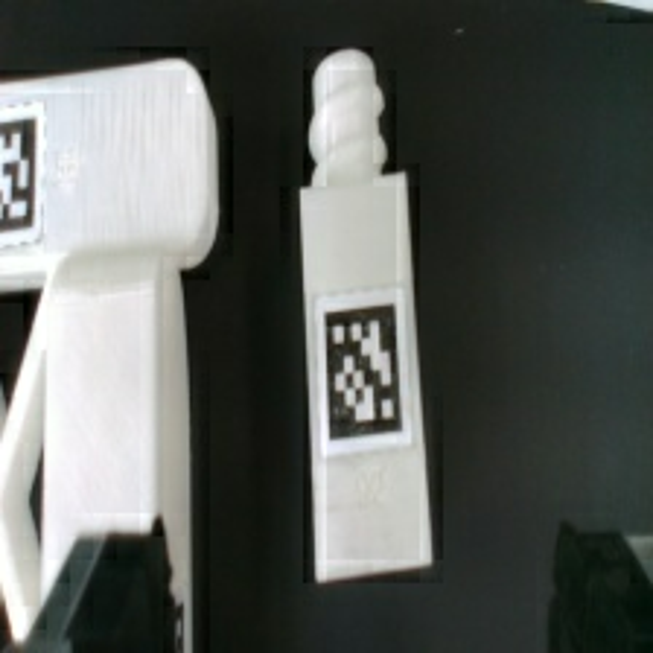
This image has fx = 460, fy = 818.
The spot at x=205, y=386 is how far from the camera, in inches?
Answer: 6.1 in
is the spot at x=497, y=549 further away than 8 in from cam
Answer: nope
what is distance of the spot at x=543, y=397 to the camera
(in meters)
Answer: 0.154 m
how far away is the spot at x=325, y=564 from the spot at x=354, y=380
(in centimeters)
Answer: 2.8 cm
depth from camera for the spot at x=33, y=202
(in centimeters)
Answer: 14.0 cm
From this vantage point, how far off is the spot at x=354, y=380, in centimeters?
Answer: 12.6 cm
